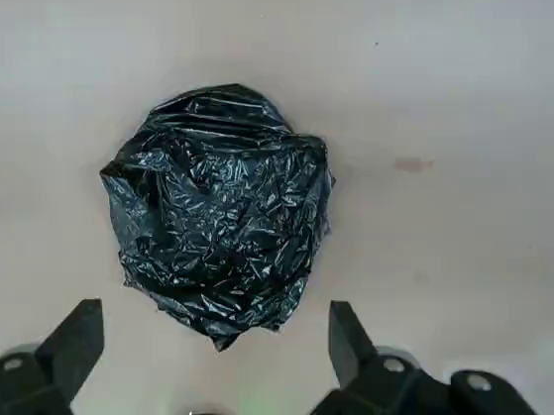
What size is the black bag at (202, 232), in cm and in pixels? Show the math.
Real size ≈ 33.4 cm
Edge pixels: (155, 301), (283, 118)
Size in pixels = √((283 − 155)² + (301 − 118)²) = 223 px
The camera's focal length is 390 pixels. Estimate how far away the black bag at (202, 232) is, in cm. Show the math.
Distance from the camera = focal length × real size / size in pixels = 390 × 33.4 / 223 = 58.4 cm
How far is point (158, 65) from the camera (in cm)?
54.7
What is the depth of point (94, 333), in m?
0.14
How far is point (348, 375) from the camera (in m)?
0.12
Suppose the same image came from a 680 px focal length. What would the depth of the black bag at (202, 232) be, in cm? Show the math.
Distance from the camera = focal length × real size / size in pixels = 680 × 33.4 / 223 = 101.8 cm
